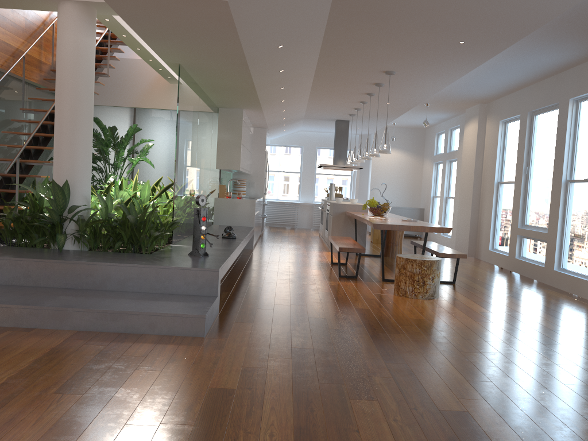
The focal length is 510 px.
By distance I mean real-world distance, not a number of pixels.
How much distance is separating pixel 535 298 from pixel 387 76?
125 inches

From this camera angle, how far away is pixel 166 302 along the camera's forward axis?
12.3ft

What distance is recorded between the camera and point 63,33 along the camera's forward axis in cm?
452

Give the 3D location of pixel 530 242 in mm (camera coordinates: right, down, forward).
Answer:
(3345, 312, 7192)

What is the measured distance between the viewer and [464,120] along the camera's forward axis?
10.0 meters

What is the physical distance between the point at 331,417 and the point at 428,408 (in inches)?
20.3

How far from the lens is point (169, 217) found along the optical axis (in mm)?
5805

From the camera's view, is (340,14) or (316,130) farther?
(316,130)

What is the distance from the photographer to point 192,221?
648 cm

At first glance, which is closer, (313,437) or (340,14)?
(313,437)

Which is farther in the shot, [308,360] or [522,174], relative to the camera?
[522,174]

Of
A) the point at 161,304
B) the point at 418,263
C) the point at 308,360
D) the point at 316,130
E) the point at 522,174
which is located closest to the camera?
the point at 308,360

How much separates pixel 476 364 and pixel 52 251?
356cm

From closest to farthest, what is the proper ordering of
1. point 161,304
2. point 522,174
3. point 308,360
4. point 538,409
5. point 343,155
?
point 538,409 → point 308,360 → point 161,304 → point 522,174 → point 343,155

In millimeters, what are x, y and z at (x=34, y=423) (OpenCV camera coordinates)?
(-1086, 848, 2128)

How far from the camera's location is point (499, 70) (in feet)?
21.6

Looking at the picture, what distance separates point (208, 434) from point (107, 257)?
2.55m

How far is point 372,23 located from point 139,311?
10.2 feet

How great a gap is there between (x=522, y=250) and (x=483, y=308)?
3.00 metres

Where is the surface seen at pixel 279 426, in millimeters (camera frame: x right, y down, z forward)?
(-62, 901, 2230)

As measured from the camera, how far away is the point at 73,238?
465 cm

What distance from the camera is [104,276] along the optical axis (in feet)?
13.2

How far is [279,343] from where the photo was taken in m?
3.41
